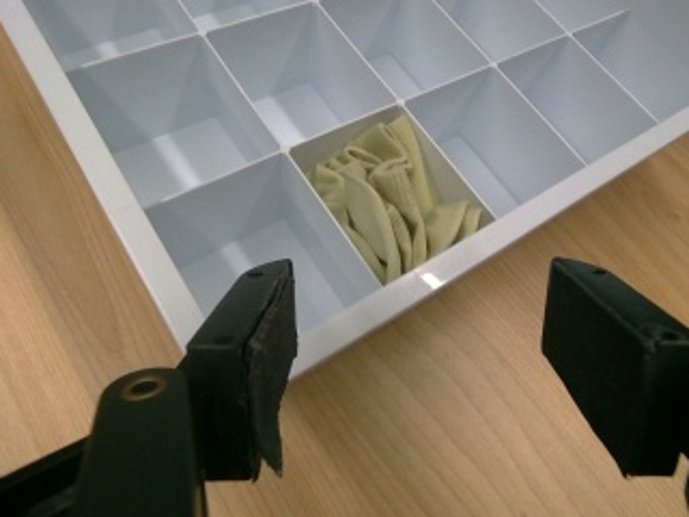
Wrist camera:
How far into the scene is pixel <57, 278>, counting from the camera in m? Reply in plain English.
Looking through the camera, pixel <57, 278> is about 0.214 metres away.
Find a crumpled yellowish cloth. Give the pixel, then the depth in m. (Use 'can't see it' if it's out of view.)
<395, 199>, 0.177 metres
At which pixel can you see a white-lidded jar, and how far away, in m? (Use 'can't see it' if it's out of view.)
can't see it
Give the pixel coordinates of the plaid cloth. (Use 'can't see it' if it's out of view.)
can't see it
